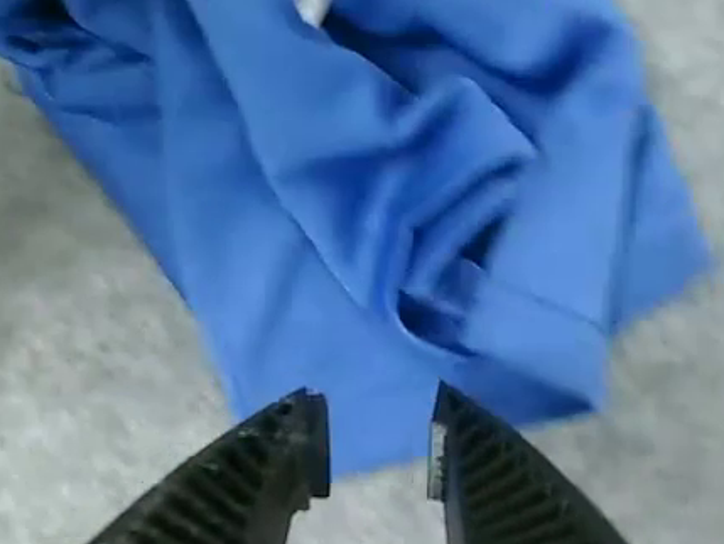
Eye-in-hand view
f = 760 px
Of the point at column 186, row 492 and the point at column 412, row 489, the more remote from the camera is the point at column 412, row 489.
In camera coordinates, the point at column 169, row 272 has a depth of 20.0 cm.
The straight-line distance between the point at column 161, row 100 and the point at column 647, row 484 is 18.5 cm.
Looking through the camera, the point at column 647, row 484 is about 24.1 cm away.
